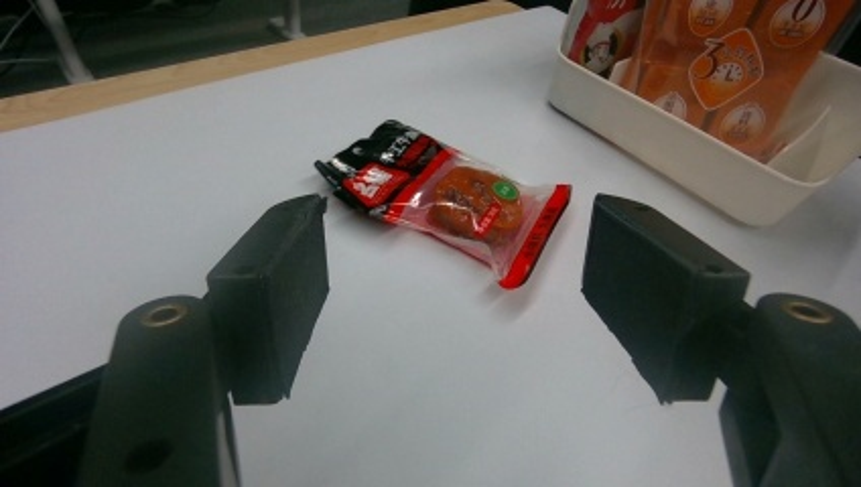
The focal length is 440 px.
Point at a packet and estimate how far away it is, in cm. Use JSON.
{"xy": [447, 193], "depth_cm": 27.8}
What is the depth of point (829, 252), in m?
0.335
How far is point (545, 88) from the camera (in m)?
0.437
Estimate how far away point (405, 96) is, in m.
0.387
